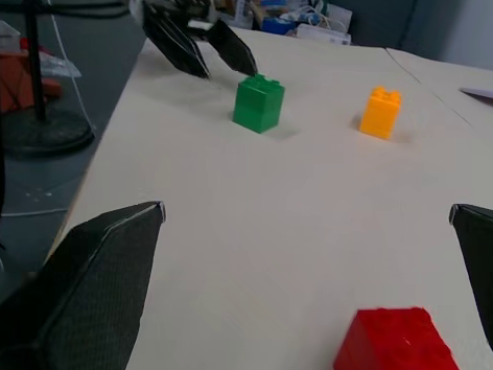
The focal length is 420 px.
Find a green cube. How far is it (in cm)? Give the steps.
Location: (259, 99)
Opposite edges: (252, 130), (264, 77)
Size in pixels = √((264 − 252)² + (130 − 77)²) = 54 px
Actual size ≈ 4.6 cm
Distance from the camera = focal length × actual size / size in pixels = 420 × 4.6 / 54 = 35.8 cm
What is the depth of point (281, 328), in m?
0.19
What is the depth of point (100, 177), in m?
0.26
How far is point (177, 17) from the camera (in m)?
0.39
